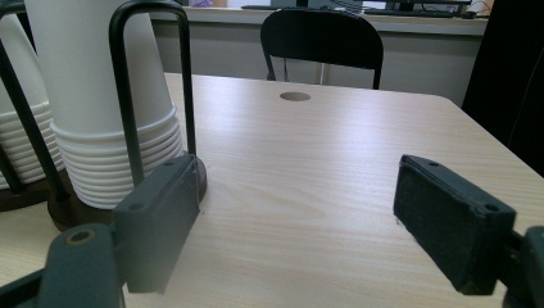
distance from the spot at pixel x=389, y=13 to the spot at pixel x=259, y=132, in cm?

154.8 cm

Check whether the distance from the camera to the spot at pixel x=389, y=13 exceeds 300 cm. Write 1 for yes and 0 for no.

0

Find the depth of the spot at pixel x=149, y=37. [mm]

162 mm

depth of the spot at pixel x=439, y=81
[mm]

1394 mm

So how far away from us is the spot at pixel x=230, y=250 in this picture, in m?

0.168 m

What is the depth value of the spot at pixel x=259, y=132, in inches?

12.5 in

